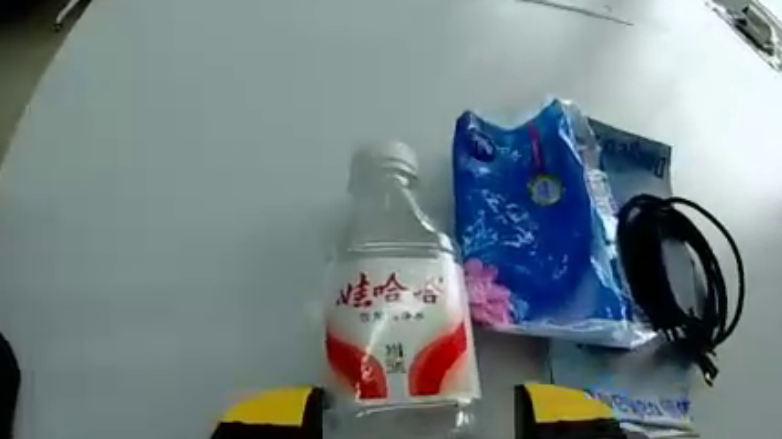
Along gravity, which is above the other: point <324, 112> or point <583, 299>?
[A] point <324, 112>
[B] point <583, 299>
B

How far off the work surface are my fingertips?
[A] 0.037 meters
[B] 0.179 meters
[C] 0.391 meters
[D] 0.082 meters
A

